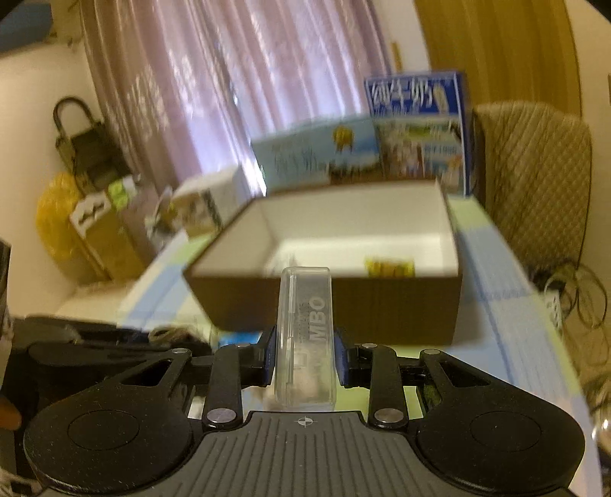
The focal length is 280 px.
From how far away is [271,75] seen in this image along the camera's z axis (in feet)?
4.226

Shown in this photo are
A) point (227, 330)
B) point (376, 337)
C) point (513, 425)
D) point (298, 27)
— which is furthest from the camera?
point (298, 27)

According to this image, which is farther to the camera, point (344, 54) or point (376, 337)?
point (344, 54)

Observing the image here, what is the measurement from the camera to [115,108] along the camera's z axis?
58.04 inches

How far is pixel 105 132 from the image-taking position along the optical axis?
1.577 meters

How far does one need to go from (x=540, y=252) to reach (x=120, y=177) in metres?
2.397

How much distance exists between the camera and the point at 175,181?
1735 millimetres

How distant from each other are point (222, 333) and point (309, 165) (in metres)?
0.403

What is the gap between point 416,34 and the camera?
516 millimetres

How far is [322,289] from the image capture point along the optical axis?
0.144 m

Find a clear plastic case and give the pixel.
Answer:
[306,337]

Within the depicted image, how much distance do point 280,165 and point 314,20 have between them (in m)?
1.125

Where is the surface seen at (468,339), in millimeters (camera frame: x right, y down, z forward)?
(198, 90, 299)

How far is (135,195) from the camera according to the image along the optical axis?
4.422 ft

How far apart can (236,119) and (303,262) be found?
4.201 feet

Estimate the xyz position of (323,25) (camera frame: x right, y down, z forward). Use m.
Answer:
(0.094, -1.216, 1.076)

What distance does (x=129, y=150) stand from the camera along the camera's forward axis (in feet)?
5.471

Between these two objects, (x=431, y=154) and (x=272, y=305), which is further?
(x=431, y=154)

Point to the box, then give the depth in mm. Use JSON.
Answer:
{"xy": [344, 306], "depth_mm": 301}
